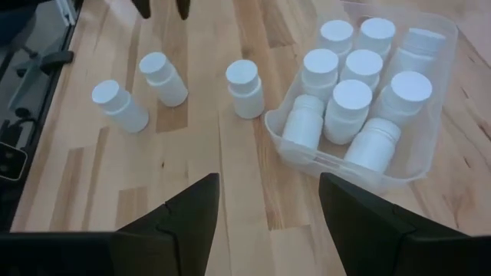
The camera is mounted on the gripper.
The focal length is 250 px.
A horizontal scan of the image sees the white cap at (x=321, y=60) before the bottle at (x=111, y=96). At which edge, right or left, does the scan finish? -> Left
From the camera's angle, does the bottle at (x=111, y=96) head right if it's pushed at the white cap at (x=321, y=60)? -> Yes
